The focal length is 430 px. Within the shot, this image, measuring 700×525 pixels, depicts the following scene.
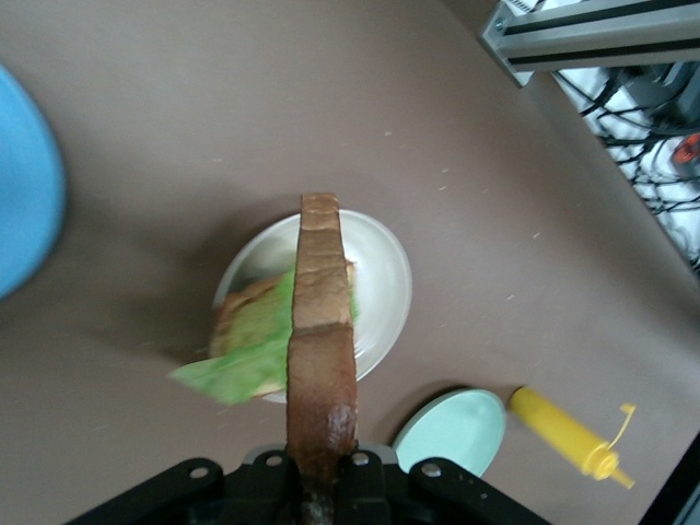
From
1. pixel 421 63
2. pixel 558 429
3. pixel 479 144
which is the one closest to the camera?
pixel 421 63

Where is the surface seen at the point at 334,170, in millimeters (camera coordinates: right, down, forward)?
(-18, -90, 391)

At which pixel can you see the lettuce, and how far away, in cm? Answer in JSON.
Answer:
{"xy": [246, 366], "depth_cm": 34.0}

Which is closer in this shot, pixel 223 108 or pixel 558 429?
pixel 223 108

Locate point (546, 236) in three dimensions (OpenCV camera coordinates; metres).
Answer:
(0.260, -0.041, 0.570)

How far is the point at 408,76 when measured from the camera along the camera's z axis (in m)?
0.395

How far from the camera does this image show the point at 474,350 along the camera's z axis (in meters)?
0.577

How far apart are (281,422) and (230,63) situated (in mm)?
354

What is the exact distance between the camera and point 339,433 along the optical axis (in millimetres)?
116

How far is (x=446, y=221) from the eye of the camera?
1.567 ft

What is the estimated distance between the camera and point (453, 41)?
0.405 meters

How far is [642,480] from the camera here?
1.087 m

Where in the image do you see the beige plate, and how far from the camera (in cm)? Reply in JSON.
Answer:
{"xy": [385, 287], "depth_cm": 45.4}

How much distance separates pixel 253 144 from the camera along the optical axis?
34.9cm

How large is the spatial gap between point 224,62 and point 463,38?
9.16 inches

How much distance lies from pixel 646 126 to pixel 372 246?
17.35 inches

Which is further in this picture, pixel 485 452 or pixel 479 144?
pixel 485 452

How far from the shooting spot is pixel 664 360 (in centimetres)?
89.7

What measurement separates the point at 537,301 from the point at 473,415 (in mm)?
190
